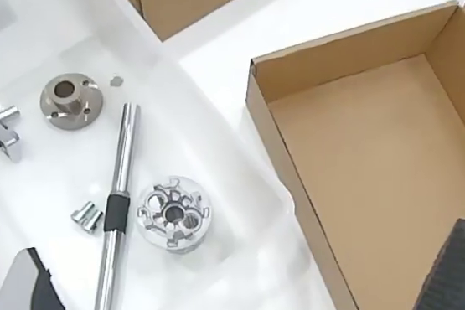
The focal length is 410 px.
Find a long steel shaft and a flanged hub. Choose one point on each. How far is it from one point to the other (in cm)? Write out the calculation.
Long steel shaft: at (118, 219), depth ~ 34.0 cm
Flanged hub: at (69, 99), depth ~ 35.7 cm
Offset across the image ~ 11.8 cm
Depth offset = 35.7 - 34.0 = 1.7 cm
Straight-line distance = sqrt(offset across the image**2 + depth offset**2) = sqrt(11.8**2 + 1.7**2) = 11.9 cm
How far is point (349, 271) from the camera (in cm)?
36.2
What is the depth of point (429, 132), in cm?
39.9
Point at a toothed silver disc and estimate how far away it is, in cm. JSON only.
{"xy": [171, 214], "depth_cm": 34.4}
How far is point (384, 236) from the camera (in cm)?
37.2
